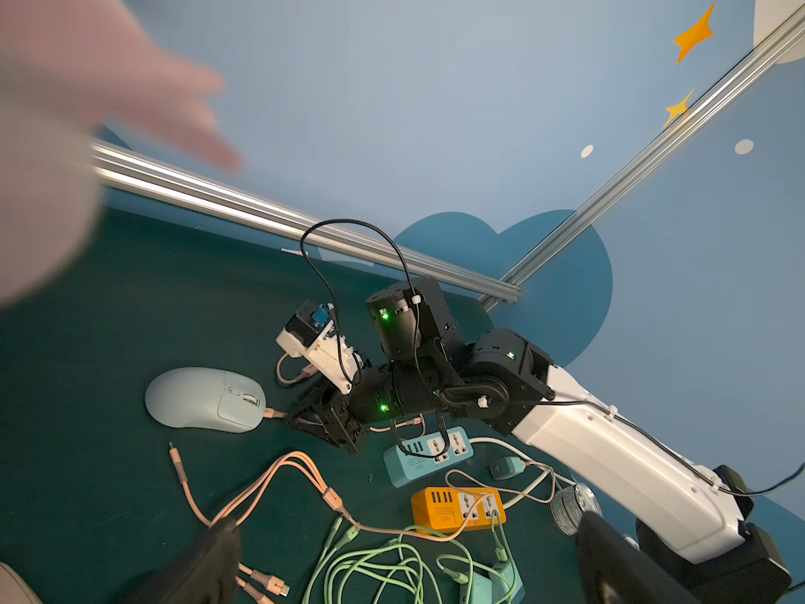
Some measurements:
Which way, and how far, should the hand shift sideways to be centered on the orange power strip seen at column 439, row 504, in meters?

right: 0.041

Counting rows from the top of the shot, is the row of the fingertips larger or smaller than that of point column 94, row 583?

smaller

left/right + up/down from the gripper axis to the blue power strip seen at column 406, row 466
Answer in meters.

left: 0.003 and down: 0.262

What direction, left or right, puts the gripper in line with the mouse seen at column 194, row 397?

left

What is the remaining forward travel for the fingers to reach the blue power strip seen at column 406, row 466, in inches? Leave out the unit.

10.0

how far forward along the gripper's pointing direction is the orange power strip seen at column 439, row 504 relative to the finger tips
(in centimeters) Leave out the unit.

23.3

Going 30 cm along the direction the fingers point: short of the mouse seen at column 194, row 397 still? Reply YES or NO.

NO

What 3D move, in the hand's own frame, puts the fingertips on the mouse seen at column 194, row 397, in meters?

left: 0.205, down: 0.115 and forward: 0.200

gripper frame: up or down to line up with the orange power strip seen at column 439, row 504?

down

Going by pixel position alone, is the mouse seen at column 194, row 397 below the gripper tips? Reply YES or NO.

NO

